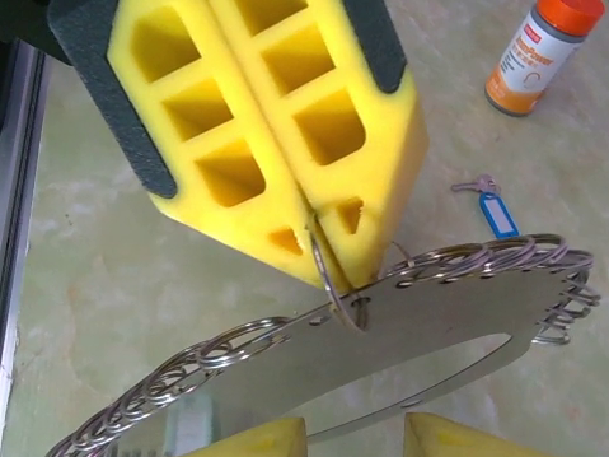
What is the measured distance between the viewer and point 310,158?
0.279 ft

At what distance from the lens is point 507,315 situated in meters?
0.115

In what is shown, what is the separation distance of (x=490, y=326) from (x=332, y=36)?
0.257 feet

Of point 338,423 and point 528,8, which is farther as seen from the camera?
point 528,8

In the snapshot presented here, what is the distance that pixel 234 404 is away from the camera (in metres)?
0.124

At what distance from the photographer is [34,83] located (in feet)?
1.195

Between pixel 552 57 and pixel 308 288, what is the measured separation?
11.36 inches

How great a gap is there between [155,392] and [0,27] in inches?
3.34

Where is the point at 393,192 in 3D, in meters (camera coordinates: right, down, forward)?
(0.016, -0.006, 0.086)

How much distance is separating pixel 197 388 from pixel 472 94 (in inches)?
16.80

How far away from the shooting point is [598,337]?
334 mm

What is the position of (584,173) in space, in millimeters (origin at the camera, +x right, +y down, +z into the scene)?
(257, -51, 435)

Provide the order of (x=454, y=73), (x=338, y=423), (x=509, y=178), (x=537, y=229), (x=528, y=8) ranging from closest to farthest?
1. (x=338, y=423)
2. (x=537, y=229)
3. (x=509, y=178)
4. (x=454, y=73)
5. (x=528, y=8)

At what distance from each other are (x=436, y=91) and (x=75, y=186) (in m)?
0.313

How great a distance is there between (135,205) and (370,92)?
0.263 metres

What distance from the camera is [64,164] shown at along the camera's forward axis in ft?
1.062

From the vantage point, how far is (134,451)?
0.436 feet

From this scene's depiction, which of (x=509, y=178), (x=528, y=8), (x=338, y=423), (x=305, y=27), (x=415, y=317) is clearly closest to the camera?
(x=305, y=27)

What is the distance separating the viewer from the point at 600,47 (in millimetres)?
579

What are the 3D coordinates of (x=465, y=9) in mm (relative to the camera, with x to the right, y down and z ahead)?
(182, -247, 550)

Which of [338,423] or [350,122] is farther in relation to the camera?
[338,423]

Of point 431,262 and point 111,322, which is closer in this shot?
point 431,262

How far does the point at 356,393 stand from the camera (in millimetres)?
277
